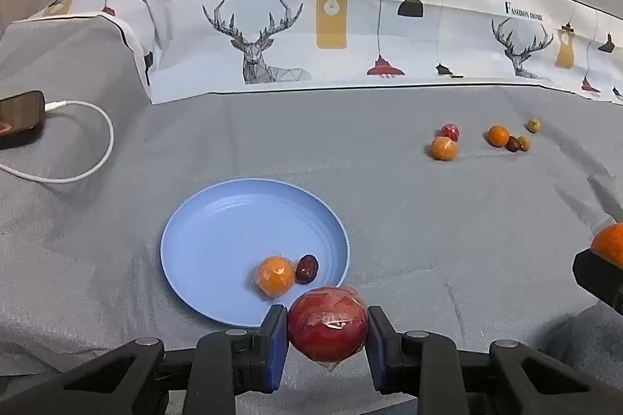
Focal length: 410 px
Q1. Direction in the image for moving the blue plate @ x=229, y=227 to the phone? Answer up or down.
A1. up

Q2. From where the camera sits, is the phone farther or closer than the red plastic-wrapped fruit @ x=327, y=319?
A2. farther

Q3. The blue plate @ x=229, y=227 stays where it is. Does the red plastic-wrapped fruit @ x=327, y=319 need to move up or down in the image to get there?
A3. up

